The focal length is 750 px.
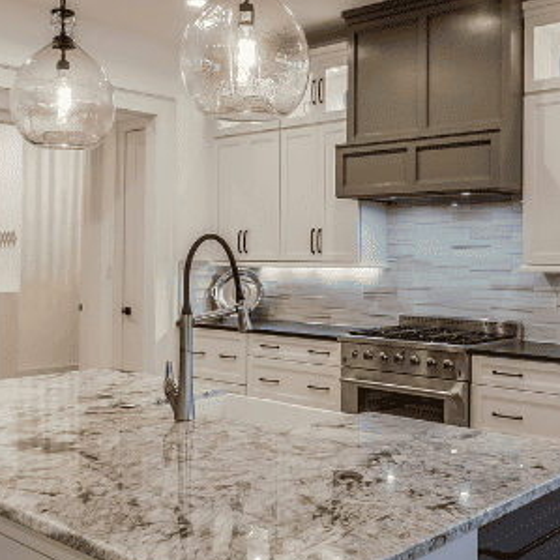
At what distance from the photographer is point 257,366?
5.10 m

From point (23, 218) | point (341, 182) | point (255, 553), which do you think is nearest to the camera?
point (255, 553)

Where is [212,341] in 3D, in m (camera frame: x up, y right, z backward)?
(-0.44, -0.47, -5.47)

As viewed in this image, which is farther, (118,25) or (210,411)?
(118,25)

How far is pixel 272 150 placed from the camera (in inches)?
210

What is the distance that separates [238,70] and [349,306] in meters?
3.60

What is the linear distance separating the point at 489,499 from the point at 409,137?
3205 mm

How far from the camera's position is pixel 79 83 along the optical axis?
2396 mm

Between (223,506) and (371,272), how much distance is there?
12.7ft

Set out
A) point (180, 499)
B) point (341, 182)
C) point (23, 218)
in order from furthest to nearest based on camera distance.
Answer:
point (23, 218), point (341, 182), point (180, 499)

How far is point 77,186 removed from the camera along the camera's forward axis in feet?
26.8

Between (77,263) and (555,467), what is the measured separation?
275 inches

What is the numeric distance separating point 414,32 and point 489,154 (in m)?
0.91

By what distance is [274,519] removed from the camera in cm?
130

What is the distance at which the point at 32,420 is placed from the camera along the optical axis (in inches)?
83.0

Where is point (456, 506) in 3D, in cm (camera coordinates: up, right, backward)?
(-40, 32, -134)

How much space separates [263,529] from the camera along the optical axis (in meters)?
1.26

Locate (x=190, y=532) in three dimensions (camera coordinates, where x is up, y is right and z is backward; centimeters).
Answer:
(-40, -14, -124)

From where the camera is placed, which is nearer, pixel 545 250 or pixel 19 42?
pixel 545 250

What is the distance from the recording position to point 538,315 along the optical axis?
4.26 meters

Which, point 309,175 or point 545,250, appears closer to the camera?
point 545,250

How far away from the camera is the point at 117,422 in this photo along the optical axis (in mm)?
2088

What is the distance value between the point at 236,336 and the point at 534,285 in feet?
6.83
